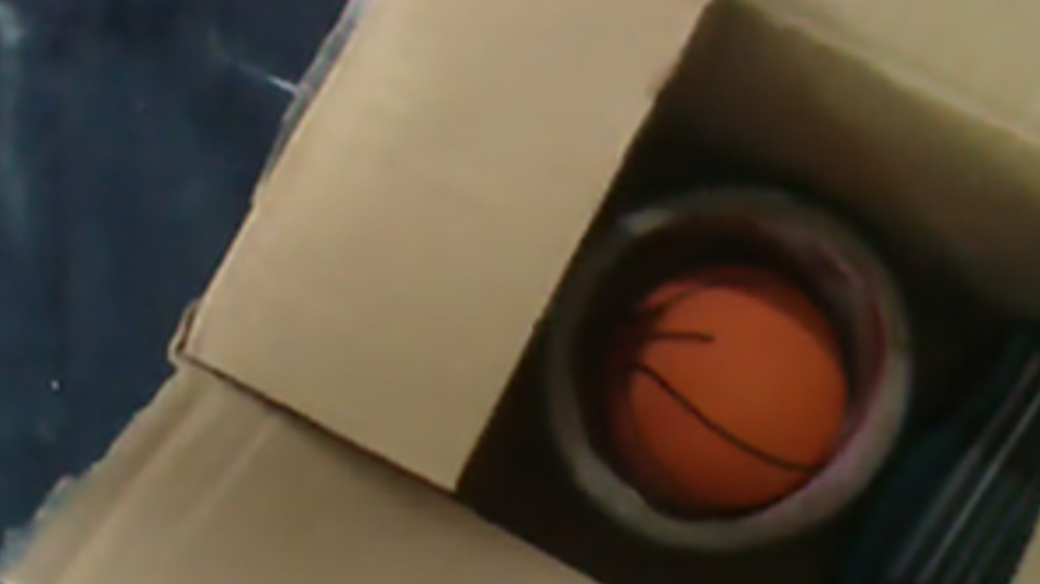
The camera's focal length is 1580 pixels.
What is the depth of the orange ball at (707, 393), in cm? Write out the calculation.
True span ≈ 5.6 cm
Endpoints: (610, 410), (845, 371)
Span in pixels = √((845 - 610)² + (410 - 371)²) = 238 px
Depth = focal length · true span / span in pixels = 1580 · 5.6 / 238 = 37.2 cm
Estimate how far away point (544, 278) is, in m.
0.279
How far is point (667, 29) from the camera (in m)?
0.281
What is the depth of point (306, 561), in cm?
27.4
